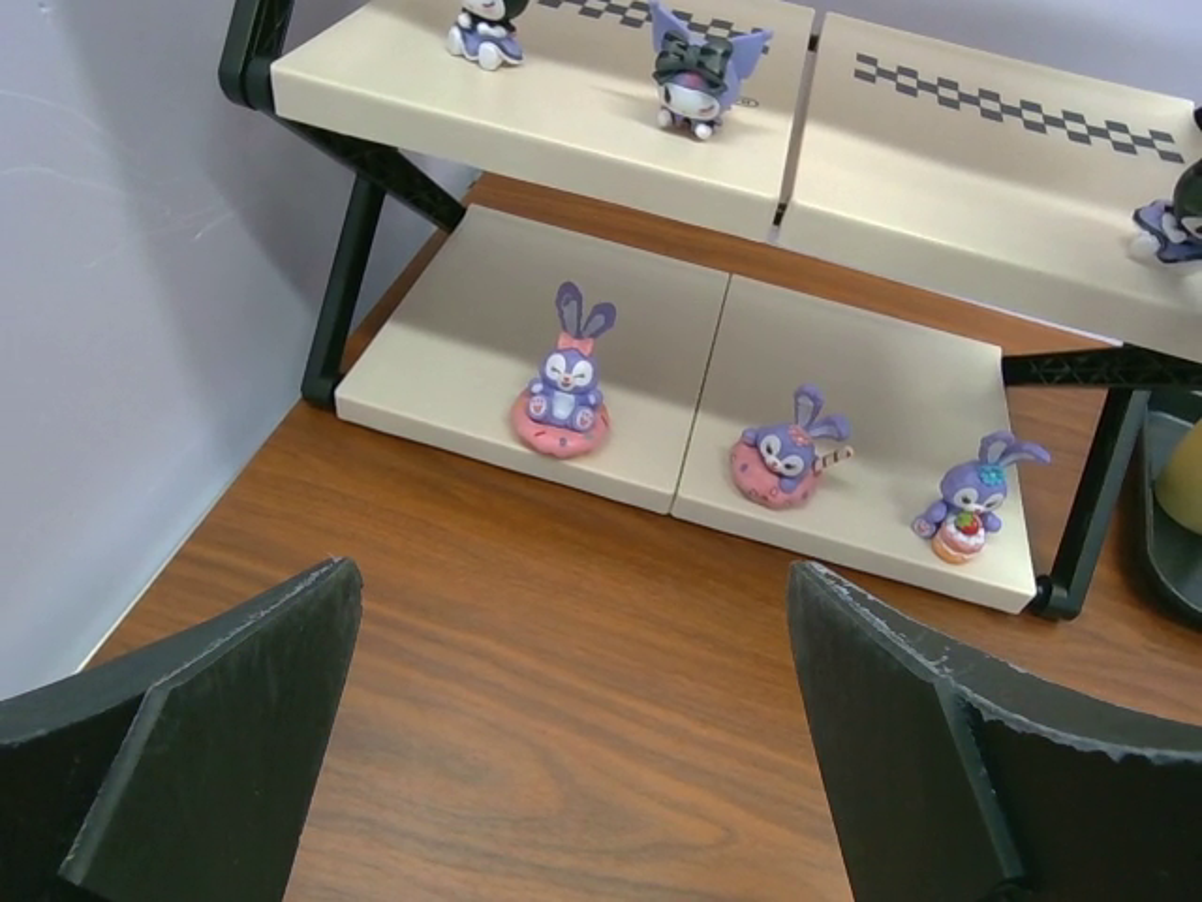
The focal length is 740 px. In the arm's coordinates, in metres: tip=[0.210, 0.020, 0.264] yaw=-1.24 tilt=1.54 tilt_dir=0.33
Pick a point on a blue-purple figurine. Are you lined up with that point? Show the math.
Blue-purple figurine: pixel (481, 36)
Spot straight below the gripper: (528, 857)
Error right in the image ≈ -0.049 m
Error up in the image ≈ 0.292 m
Image right, in the arm's axes = (cos(yaw), sin(yaw)) = (cos(-1.24), sin(-1.24)) = (0.325, -0.946)
Image up, in the arm's axes = (-sin(yaw), cos(yaw)) = (0.946, 0.325)
Move = error right × image right + error up × image up = -0.049 × (0.325, -0.946) + 0.292 × (0.946, 0.325) = (0.260, 0.141) m
Target = tip + move = (0.210, 0.020) + (0.260, 0.141) = (0.470, 0.161) m
Length of the move = √(0.260² + 0.141²) = 0.296 m
Lined up (within 0.02 m)? 0.296 ≥ 0.02, so no
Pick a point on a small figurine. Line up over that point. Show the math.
Small figurine: pixel (958, 525)
Spot straight below the gripper: (528, 857)
Error right in the image ≈ 0.244 m
Error up in the image ≈ 0.171 m
Image right, in the arm's axes = (cos(yaw), sin(yaw)) = (cos(-1.24), sin(-1.24)) = (0.325, -0.946)
Image up, in the arm's axes = (-sin(yaw), cos(yaw)) = (0.946, 0.325)
Move = error right × image right + error up × image up = 0.244 × (0.325, -0.946) + 0.171 × (0.946, 0.325) = (0.241, -0.175) m
Target = tip + move = (0.210, 0.020) + (0.241, -0.175) = (0.451, -0.155) m
Length of the move = √(0.241² + (-0.175)²) = 0.298 m
Lined up before the move (within 0.02 m)? 0.298 ≥ 0.02, so no
